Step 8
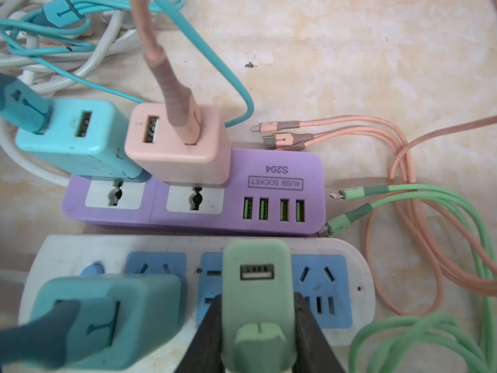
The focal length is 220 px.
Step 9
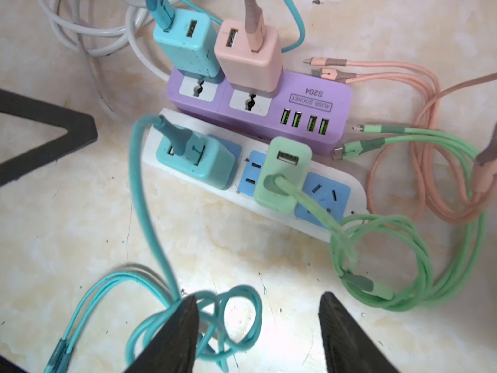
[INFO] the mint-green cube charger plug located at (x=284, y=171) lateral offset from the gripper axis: Right: 17 millimeters
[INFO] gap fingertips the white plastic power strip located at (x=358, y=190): 111 millimeters
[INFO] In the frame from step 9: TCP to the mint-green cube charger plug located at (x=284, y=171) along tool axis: 53 millimeters
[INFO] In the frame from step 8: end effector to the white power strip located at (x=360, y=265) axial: 26 millimeters
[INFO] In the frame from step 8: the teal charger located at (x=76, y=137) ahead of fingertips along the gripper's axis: 31 millimeters
